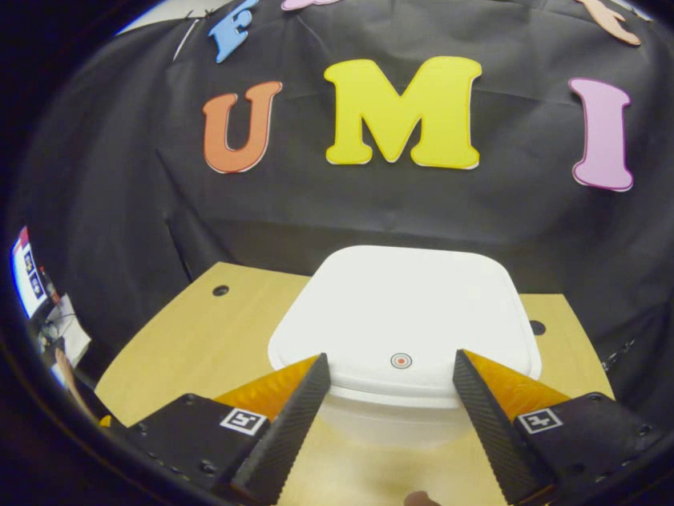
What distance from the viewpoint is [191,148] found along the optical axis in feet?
2.36

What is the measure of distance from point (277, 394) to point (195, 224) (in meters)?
0.96

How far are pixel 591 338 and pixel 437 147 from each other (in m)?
0.81

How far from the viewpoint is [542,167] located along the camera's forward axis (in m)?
0.38

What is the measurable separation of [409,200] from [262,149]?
42.5 centimetres

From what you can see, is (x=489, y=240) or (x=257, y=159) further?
(x=257, y=159)

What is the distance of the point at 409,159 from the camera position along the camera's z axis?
50.5 cm

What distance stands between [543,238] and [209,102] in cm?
106.8

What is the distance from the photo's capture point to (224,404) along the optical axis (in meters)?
0.08

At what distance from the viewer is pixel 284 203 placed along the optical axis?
0.68 m

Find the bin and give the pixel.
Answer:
(391, 426)

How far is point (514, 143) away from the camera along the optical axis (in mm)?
386

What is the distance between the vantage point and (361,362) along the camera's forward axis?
0.16 m

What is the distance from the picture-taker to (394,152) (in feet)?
1.67

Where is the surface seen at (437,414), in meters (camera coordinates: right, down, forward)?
(0.059, 0.122, 0.128)

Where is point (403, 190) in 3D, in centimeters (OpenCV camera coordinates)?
(14.4, -15.9, 54.4)

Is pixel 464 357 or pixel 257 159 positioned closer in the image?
pixel 464 357

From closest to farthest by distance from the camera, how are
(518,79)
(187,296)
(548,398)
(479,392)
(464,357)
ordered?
(548,398) → (479,392) → (464,357) → (518,79) → (187,296)
